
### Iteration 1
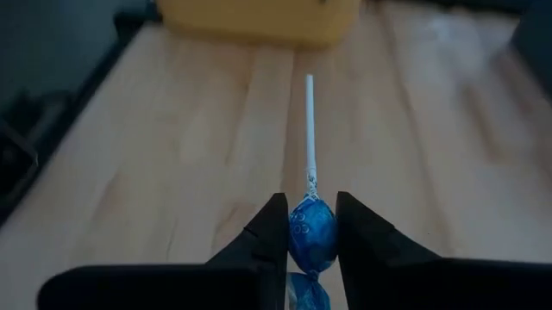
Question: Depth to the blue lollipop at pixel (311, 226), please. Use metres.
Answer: Roughly 0.094 meters

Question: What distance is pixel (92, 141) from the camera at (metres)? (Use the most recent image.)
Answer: Roughly 0.248 meters


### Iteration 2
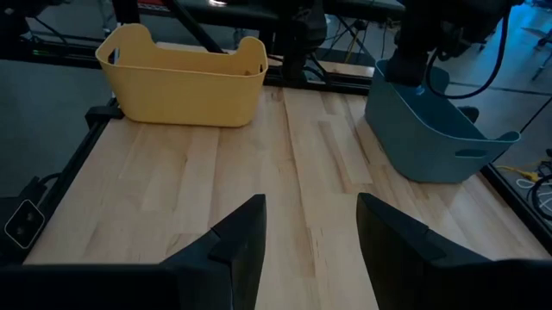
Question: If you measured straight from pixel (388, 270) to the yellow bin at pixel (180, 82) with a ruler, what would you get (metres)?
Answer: Roughly 0.441 meters

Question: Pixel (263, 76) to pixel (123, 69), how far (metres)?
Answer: Roughly 0.216 meters

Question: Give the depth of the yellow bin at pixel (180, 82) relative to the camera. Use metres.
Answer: Roughly 0.447 meters

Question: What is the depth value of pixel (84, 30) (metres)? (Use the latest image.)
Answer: Roughly 2.577 meters


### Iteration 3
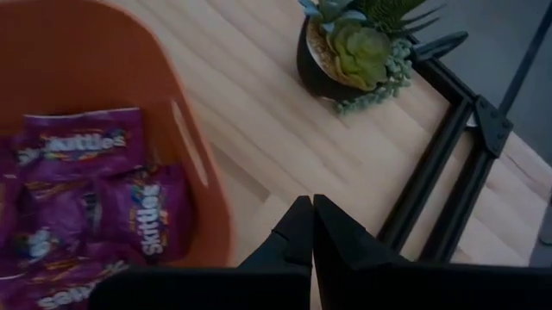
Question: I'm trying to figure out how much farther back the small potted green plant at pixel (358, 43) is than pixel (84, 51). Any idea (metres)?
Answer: Roughly 0.061 meters

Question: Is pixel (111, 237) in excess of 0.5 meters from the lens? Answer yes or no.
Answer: No


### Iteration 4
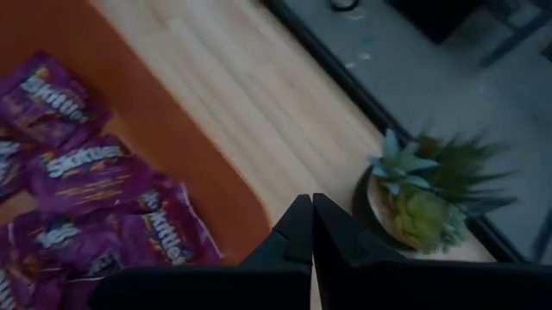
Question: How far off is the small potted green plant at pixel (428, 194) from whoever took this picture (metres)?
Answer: Roughly 0.253 meters

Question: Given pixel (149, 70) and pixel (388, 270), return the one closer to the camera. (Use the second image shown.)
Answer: Pixel (388, 270)

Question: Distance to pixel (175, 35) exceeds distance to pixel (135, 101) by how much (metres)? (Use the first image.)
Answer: Roughly 0.071 meters

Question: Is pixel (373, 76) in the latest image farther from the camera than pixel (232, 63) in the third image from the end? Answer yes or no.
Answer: Yes

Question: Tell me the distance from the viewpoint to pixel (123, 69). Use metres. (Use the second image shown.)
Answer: Roughly 0.422 meters

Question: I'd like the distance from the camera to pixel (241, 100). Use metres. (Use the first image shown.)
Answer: Roughly 0.296 meters

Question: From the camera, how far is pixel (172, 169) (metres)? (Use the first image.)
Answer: Roughly 0.239 meters

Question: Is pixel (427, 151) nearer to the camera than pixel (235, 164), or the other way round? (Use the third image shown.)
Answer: Pixel (235, 164)

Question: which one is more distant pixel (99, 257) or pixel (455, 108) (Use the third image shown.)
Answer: Pixel (455, 108)

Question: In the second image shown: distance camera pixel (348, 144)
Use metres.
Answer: Roughly 0.564 meters

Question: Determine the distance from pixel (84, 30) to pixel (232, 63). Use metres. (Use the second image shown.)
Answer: Roughly 2.777 meters

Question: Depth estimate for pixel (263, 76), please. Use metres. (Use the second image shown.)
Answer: Roughly 0.477 meters

